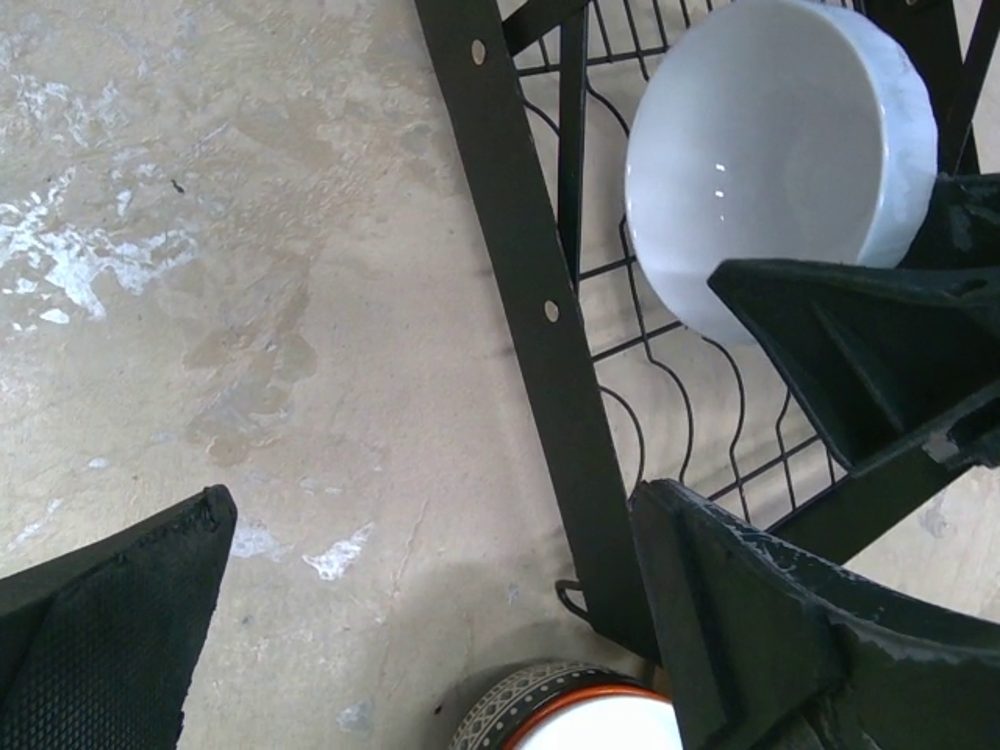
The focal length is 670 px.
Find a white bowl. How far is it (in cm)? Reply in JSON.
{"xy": [780, 152], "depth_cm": 21.9}
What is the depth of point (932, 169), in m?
0.195
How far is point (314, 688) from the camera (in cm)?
27.3
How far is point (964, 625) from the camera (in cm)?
7.2
